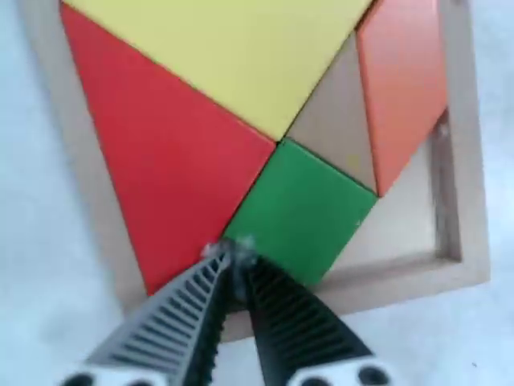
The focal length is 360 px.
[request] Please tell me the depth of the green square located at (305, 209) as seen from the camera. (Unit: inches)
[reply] ~4.2 in.
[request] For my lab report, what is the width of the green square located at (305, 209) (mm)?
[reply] ~34 mm.
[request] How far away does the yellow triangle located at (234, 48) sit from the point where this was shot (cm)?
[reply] ~9.6 cm.
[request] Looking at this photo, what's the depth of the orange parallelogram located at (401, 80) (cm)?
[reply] ~10.1 cm.
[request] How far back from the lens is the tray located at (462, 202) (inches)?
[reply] ~4.5 in.
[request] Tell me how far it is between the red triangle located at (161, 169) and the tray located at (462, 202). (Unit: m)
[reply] ~0.092 m.
